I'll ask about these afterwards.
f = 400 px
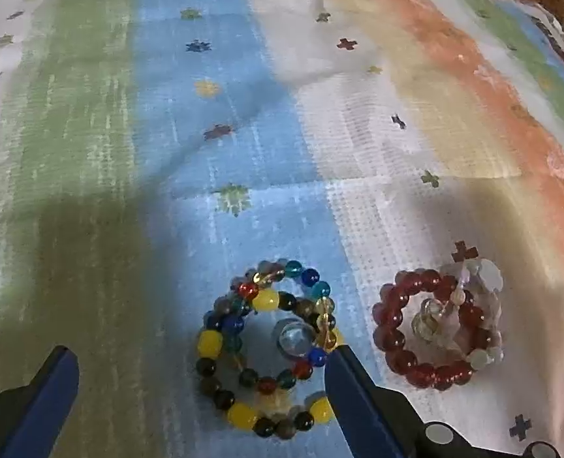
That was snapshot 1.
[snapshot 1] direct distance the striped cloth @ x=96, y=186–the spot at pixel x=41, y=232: 5 centimetres.
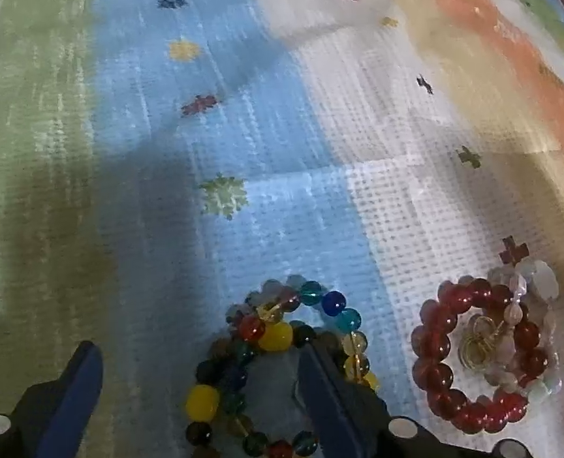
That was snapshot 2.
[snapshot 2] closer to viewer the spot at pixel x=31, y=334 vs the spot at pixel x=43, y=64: The spot at pixel x=31, y=334.
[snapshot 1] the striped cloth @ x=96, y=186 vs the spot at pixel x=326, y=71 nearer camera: The striped cloth @ x=96, y=186.
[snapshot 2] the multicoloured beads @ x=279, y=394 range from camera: 14 centimetres.
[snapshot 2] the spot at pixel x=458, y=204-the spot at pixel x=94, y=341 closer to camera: The spot at pixel x=94, y=341.
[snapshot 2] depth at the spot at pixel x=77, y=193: 17 centimetres.
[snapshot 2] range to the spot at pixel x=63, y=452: 7 centimetres.
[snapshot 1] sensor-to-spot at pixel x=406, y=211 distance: 25 centimetres.
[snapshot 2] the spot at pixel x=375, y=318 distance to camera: 16 centimetres.
